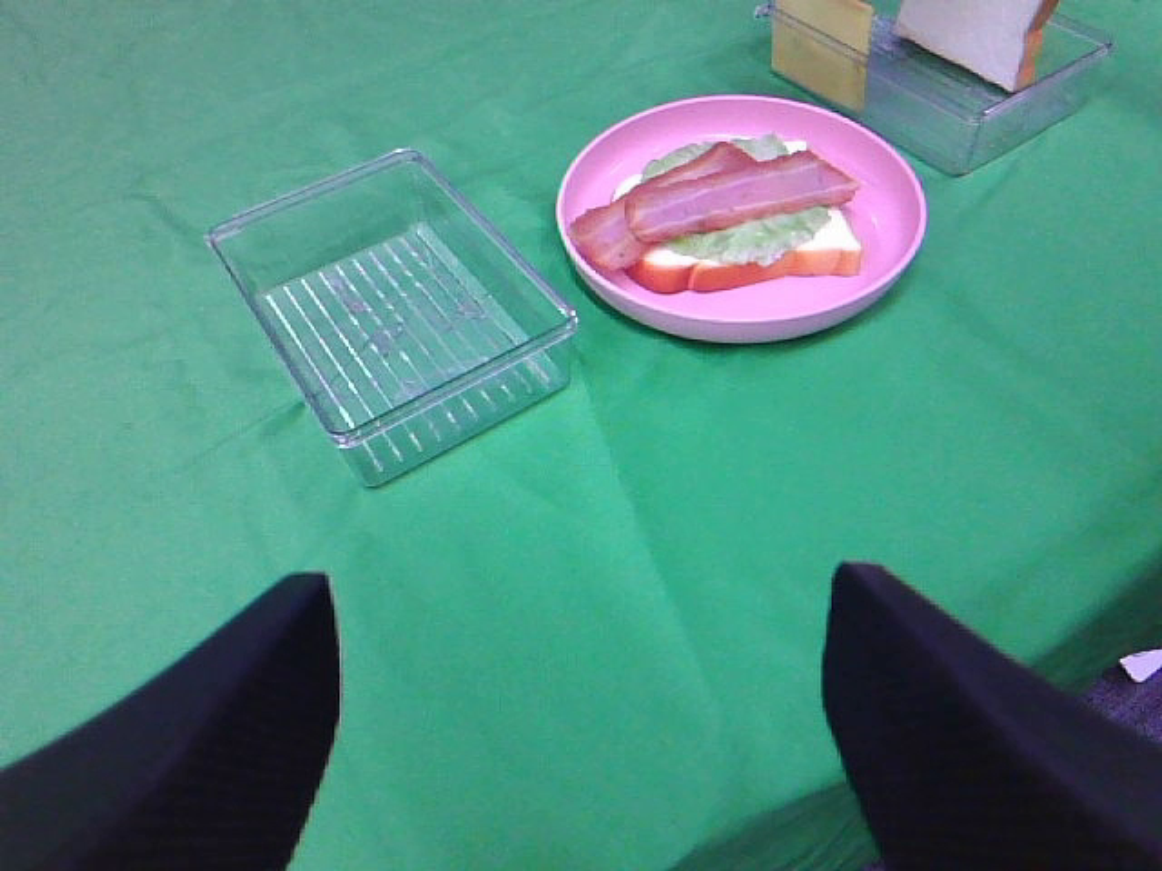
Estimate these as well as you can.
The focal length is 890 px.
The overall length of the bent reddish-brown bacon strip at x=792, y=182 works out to 13.3 centimeters.
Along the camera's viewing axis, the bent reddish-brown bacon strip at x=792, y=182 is 52.7 centimeters out.
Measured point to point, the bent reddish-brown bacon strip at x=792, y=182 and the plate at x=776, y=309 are 8.3 centimeters apart.
